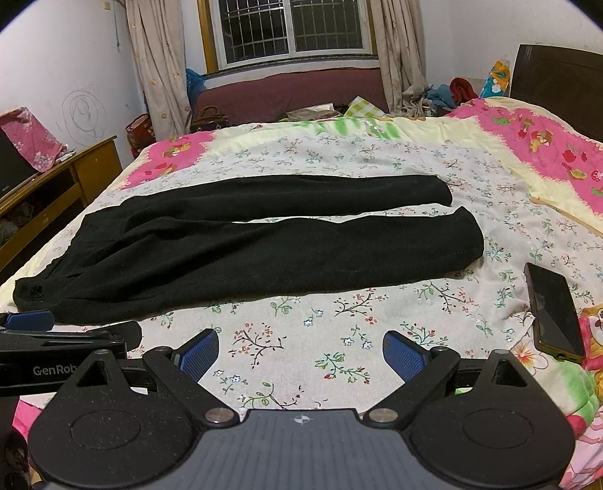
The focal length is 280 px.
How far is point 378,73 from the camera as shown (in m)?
1.659

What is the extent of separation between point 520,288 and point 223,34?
2.639 m

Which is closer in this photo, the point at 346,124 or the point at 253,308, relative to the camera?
the point at 253,308

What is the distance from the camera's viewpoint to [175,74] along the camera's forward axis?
1608 millimetres

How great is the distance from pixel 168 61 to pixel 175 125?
1.853ft

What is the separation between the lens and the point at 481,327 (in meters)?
0.230

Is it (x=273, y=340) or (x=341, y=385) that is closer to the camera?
(x=341, y=385)

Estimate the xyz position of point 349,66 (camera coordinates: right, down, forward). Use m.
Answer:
(0.349, -1.534, 1.707)

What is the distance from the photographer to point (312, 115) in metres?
1.759

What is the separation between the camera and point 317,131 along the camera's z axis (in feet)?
2.455

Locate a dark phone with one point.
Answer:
(554, 313)

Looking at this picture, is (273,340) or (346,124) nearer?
(273,340)

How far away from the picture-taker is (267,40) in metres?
1.738

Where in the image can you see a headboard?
(558,75)

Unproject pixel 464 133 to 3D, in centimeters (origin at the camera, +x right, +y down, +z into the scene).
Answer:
(53.4, -44.6, 73.7)

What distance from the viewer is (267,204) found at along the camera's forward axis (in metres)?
0.448

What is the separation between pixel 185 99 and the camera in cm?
175.1

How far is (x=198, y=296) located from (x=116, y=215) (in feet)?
1.301

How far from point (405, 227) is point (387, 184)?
13.8 centimetres
